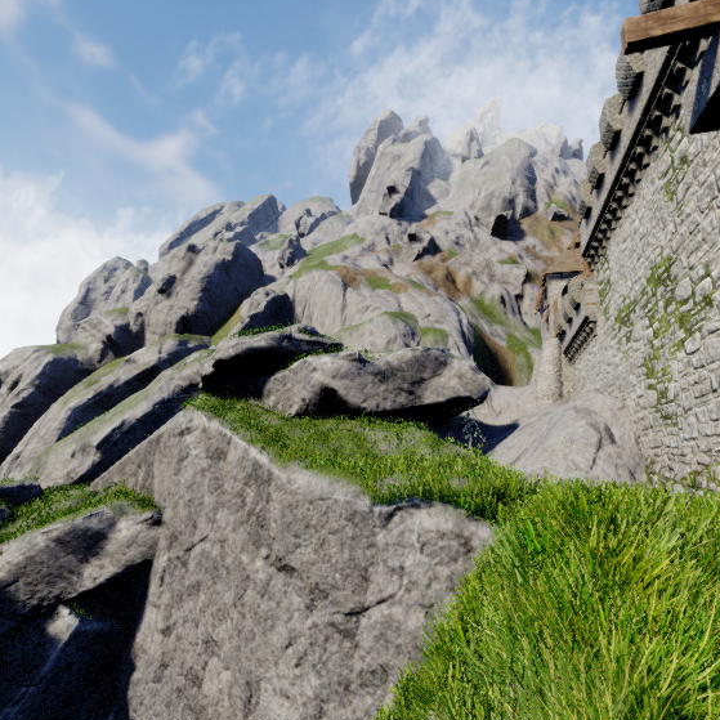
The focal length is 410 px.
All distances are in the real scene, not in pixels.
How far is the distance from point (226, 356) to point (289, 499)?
11.9 meters

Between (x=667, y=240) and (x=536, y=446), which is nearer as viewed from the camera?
(x=667, y=240)

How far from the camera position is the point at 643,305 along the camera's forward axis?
59.9 feet

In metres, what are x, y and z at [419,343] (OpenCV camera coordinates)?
(5.93, -1.82, 42.35)

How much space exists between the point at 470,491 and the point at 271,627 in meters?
9.50

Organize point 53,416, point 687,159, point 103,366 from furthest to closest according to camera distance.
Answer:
point 103,366 > point 53,416 > point 687,159

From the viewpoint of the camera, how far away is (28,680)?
2001 centimetres

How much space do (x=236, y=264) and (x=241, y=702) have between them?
63.9m

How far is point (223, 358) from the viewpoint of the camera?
85.6 feet

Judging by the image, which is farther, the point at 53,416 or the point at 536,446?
the point at 53,416

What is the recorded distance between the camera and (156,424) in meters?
35.9

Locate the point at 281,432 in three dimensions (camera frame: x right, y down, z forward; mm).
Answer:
(-4231, 3779, 21912)

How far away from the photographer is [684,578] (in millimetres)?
5183

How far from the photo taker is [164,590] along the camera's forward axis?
22.3 m

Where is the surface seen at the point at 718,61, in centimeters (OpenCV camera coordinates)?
(630, -529, 739)

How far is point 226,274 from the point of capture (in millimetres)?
67890

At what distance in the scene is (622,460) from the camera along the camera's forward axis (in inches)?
747

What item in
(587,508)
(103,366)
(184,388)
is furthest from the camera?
(103,366)

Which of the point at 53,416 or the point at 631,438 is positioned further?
the point at 53,416

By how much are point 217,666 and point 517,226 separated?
81512 millimetres

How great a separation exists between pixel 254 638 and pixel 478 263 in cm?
5947

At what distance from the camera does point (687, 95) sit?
854 centimetres

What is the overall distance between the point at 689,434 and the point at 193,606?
2233 centimetres
